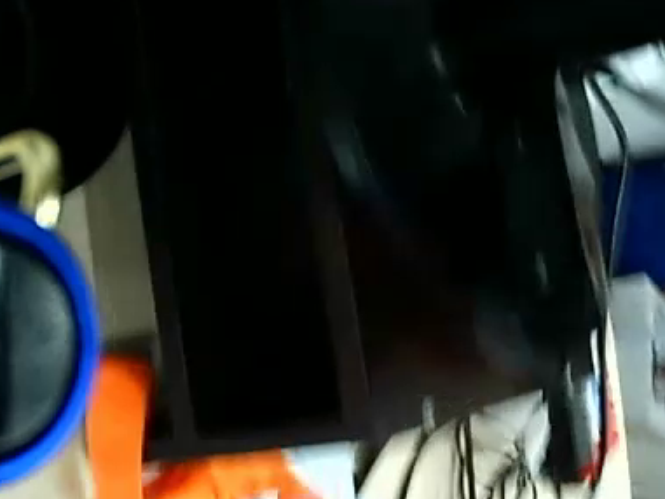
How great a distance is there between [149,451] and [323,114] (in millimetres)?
163

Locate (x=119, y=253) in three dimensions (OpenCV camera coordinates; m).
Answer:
(-0.086, 0.001, 0.417)

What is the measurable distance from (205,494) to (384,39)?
201mm

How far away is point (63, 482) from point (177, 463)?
52 mm

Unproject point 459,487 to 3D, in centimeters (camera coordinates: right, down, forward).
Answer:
(7.4, 13.6, 58.3)

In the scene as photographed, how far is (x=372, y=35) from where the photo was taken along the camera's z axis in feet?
1.08

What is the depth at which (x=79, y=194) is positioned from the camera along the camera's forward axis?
0.41 metres

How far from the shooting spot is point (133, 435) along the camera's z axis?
393 mm

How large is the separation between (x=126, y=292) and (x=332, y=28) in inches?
6.24

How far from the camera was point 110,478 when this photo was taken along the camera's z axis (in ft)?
1.25

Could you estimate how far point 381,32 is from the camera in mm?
332

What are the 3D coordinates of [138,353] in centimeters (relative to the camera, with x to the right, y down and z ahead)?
(-7.8, 4.2, 41.3)

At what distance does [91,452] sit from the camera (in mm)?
379

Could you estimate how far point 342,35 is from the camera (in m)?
0.31

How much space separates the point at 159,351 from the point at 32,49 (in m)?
0.13

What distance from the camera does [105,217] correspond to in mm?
415

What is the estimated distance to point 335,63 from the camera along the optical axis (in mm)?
309
